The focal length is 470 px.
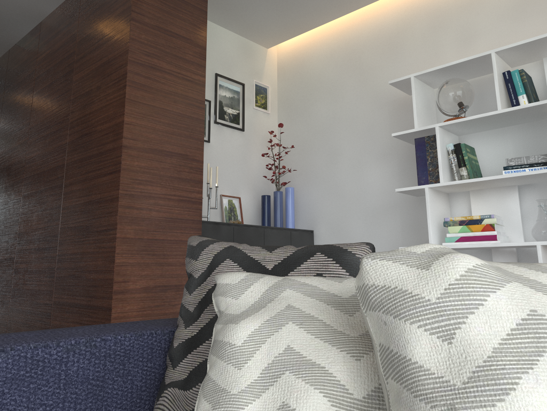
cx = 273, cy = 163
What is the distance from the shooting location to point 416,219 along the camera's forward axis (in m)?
3.15

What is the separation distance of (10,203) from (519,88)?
11.7 feet

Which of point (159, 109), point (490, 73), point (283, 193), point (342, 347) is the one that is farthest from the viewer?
point (283, 193)

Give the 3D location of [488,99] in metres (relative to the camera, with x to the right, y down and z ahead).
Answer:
(1.34, -0.40, 2.95)

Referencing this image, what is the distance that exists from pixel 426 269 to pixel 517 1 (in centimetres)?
293

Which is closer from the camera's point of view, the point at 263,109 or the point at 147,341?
the point at 147,341

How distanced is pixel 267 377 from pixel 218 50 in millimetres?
3415

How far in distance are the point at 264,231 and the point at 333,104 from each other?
121 centimetres

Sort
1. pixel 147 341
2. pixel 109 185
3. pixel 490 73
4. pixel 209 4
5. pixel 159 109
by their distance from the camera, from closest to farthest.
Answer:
pixel 147 341 < pixel 109 185 < pixel 159 109 < pixel 490 73 < pixel 209 4

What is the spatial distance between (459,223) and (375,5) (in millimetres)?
1865

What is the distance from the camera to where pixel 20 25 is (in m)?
3.81

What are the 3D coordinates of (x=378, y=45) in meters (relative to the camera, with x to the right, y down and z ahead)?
(0.80, -0.89, 3.58)

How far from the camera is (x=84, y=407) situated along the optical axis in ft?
2.62

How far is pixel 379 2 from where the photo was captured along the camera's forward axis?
3635 mm

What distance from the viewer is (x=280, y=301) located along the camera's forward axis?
2.40 ft

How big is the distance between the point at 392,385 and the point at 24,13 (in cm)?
399

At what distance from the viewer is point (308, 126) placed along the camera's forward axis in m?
3.93

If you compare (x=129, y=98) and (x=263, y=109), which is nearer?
(x=129, y=98)

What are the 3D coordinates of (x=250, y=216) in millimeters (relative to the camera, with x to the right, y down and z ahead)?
(-185, 423, 3761)

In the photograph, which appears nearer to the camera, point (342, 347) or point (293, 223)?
point (342, 347)

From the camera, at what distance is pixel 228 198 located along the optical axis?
3.61m

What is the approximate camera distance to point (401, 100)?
3.37 meters

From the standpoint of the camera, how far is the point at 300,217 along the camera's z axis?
3.84m
